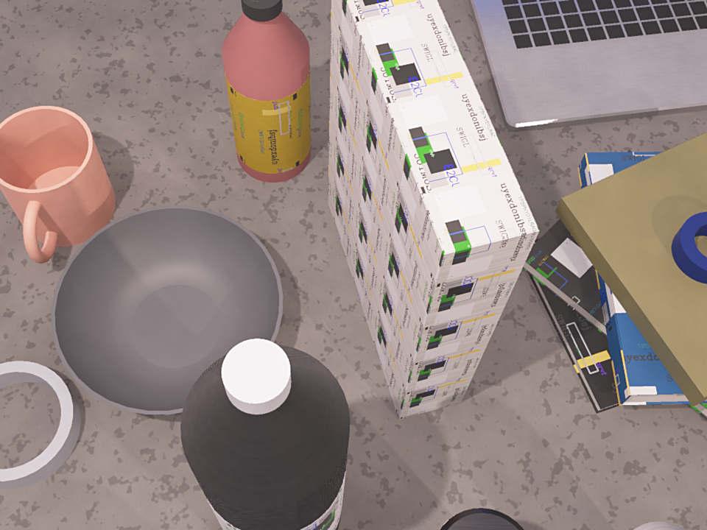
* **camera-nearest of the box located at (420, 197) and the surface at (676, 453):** the box located at (420, 197)
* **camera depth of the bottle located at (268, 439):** 0.409 m
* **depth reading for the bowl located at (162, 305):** 0.734 m
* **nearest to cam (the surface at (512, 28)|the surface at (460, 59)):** the surface at (460, 59)
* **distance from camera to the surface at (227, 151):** 0.810 m
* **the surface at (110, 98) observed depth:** 0.833 m
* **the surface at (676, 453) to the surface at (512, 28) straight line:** 0.434 m
